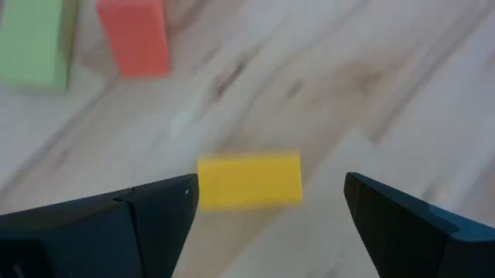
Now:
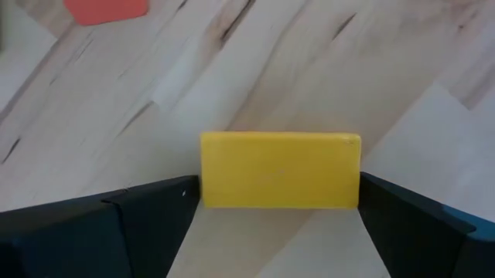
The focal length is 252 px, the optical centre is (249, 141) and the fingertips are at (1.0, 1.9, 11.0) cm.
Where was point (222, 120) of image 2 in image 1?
[212, 146]
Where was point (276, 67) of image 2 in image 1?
[252, 113]
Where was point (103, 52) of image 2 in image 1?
[138, 97]
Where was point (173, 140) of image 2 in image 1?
[178, 157]
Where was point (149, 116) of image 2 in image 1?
[163, 141]
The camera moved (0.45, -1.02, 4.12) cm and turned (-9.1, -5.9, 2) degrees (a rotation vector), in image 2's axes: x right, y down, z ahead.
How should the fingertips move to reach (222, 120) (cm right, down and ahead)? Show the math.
Same point in image 1: (212, 146)
Lens distortion: small, but the point shifts too little to triangulate reliably
Depth by eye ≈ 9.2 cm
Right of the camera = (x − centre x) × depth ÷ focal length = (222 − 249) × 9.2 ÷ 252 = -1.0 cm
Down from the camera = (y − centre y) × depth ÷ focal length = (120 − 141) × 9.2 ÷ 252 = -0.8 cm
From the fingertips = (right, down, depth) − fingertips = (-1.0, -0.8, 9.2) − (1.0, 1.9, 11.0) = (-2.0, -2.7, -1.8) cm
If I closed now, would that point be between the fingertips? no
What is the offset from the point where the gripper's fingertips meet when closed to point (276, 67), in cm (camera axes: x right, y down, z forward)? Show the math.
Same point in image 1: (252, 113)
Lens distortion: small
Without the rotation = (252, 113) rotated by (9.1, 5.9, -2) degrees = (277, 70)
Disparity in y = 70 − 67 = 3 px, too small to triangulate
Depth by eye ≈ 9.0 cm
Right of the camera = (x − centre x) × depth ÷ focal length = (276 − 249) × 9.0 ÷ 252 = 1.0 cm
Down from the camera = (y − centre y) × depth ÷ focal length = (67 − 141) × 9.0 ÷ 252 = -2.6 cm
From the fingertips = (right, down, depth) − fingertips = (1.0, -2.6, 9.0) − (1.0, 1.9, 11.0) = (0.0, -4.5, -2.0) cm
If I closed now, would that point be between the fingertips? no
